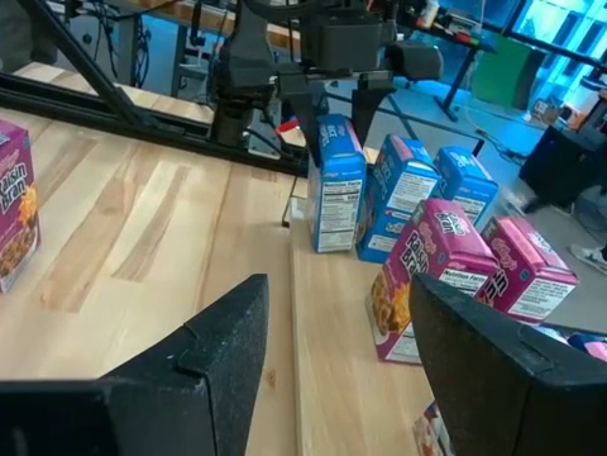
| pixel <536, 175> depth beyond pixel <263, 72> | 9.2 feet |
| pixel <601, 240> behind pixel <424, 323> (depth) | 8.8 feet |
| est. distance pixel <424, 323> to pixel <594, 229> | 11.2 feet |
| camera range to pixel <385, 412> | 1.0 feet |
